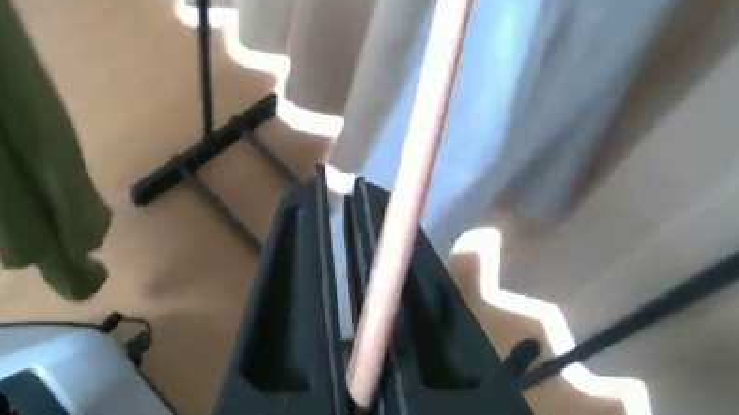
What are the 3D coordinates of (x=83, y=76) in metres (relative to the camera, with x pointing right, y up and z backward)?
(-0.637, 0.295, -1.300)

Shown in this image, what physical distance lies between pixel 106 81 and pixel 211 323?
608mm

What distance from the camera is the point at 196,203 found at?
1224 mm

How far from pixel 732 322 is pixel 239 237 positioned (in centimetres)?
82.6

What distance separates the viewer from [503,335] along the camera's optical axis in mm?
1145

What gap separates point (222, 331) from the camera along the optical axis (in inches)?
43.83

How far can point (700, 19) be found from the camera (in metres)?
0.644

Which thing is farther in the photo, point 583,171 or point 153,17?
point 153,17

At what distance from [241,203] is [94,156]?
325mm

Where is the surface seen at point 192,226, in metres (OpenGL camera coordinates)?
(-0.358, -0.038, -1.199)

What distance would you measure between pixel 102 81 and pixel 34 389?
76.2cm

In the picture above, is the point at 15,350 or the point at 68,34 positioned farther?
the point at 68,34

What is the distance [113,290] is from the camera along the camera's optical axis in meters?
1.107

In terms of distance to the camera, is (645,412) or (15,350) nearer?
(15,350)

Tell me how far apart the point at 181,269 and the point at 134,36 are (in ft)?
1.945

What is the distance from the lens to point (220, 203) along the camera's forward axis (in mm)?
1208

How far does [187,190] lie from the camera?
1232 millimetres

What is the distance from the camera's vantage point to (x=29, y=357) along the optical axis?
77.9 centimetres

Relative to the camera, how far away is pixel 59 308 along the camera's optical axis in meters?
1.050

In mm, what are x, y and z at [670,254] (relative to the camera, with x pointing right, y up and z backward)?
(411, -66, -889)

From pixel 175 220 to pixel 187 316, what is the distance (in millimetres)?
204
